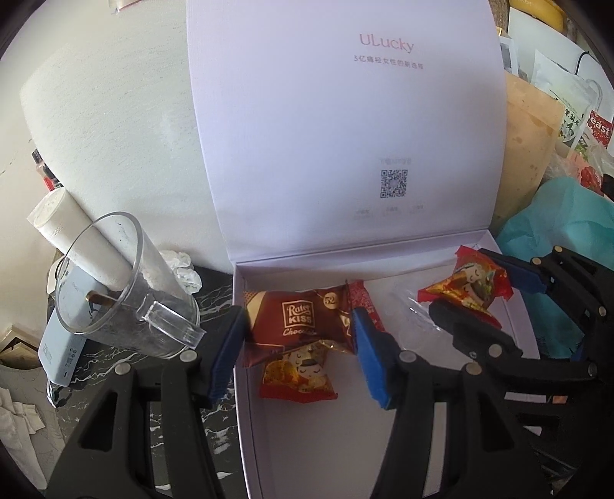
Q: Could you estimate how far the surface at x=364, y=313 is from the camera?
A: 110 mm
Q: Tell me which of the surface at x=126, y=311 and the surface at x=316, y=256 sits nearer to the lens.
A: the surface at x=126, y=311
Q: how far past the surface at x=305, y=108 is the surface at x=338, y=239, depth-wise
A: 46 mm
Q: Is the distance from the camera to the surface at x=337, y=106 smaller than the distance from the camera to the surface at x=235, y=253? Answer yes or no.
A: yes
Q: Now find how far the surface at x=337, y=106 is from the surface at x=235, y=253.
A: 113 mm
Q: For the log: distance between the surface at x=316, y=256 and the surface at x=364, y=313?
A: 63 mm
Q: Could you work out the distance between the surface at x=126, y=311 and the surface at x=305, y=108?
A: 145 mm
